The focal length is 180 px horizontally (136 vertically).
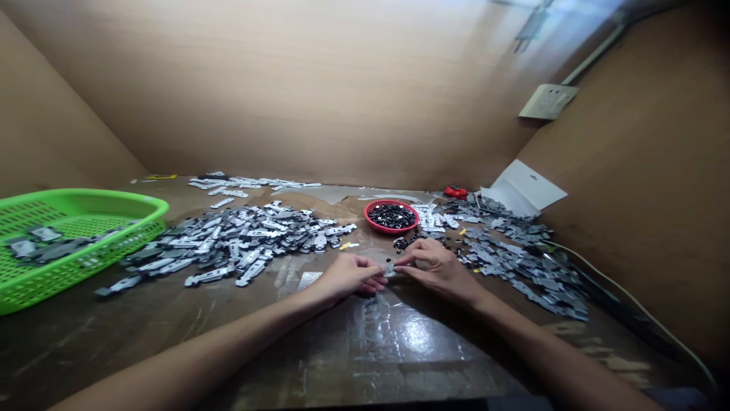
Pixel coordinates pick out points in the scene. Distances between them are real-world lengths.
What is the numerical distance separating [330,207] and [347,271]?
11.80 inches

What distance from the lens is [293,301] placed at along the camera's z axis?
0.723ft

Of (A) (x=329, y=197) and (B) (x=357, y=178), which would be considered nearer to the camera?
(A) (x=329, y=197)

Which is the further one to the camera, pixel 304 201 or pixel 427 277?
pixel 304 201

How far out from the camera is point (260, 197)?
0.540 metres

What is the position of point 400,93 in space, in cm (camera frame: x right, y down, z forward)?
(7.3, -34.7, 42.3)

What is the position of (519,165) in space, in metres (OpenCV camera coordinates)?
(0.479, -0.165, 0.572)

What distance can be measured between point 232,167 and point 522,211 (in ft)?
3.084

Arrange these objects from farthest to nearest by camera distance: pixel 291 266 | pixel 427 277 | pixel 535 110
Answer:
pixel 535 110 → pixel 291 266 → pixel 427 277

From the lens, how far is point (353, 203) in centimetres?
55.6

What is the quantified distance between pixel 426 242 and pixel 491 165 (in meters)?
0.517

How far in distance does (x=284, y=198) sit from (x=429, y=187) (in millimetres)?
511

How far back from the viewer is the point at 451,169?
2.053ft

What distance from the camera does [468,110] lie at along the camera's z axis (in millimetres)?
473

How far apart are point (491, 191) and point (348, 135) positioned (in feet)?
1.858

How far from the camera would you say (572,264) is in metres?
0.413

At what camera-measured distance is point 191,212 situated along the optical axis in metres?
0.447

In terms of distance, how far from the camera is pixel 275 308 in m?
0.212

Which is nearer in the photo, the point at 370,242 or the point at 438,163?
the point at 370,242

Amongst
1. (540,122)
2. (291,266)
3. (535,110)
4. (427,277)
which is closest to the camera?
(427,277)

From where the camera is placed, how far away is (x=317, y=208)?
520 mm

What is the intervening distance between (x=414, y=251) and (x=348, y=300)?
15.2cm

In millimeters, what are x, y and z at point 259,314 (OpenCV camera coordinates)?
(-126, 168, 205)
